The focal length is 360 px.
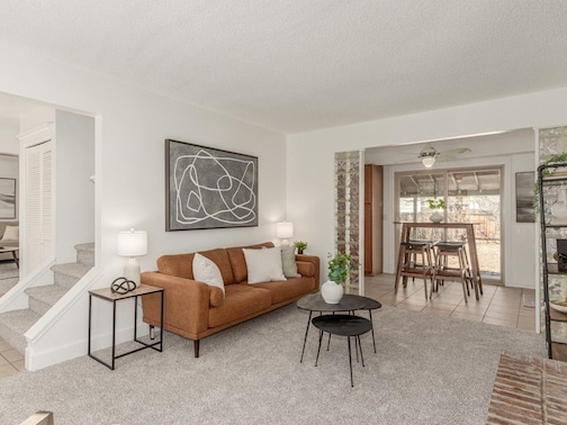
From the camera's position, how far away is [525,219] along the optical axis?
20.1 feet

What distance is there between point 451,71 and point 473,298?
11.8 ft

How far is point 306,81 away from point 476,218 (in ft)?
16.2

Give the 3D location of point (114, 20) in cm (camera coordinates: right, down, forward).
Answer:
(-114, -128, 231)

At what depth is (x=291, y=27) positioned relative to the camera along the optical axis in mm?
2461

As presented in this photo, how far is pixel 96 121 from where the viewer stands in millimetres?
3303

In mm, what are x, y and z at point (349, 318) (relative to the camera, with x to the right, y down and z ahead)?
(564, 921, 3142)

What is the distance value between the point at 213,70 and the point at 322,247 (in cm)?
318

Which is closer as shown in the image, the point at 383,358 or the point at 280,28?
the point at 280,28

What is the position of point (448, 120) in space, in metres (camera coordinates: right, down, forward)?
(2.00, -1.12, 4.44)

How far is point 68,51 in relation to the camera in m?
2.73

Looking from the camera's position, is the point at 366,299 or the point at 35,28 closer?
the point at 35,28

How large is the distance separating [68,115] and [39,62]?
53.4 inches

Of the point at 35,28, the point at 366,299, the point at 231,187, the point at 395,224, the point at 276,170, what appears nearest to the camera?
the point at 35,28

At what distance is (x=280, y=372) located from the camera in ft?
9.33

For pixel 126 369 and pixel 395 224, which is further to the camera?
pixel 395 224

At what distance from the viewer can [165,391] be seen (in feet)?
8.19

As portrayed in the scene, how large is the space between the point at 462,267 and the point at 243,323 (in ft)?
11.4

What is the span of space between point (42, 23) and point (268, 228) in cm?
376

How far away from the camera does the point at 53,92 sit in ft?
9.51

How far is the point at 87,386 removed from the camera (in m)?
2.55

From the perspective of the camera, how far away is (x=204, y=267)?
363cm

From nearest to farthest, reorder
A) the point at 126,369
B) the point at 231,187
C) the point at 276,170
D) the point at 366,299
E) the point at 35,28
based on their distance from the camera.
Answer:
the point at 35,28
the point at 126,369
the point at 366,299
the point at 231,187
the point at 276,170
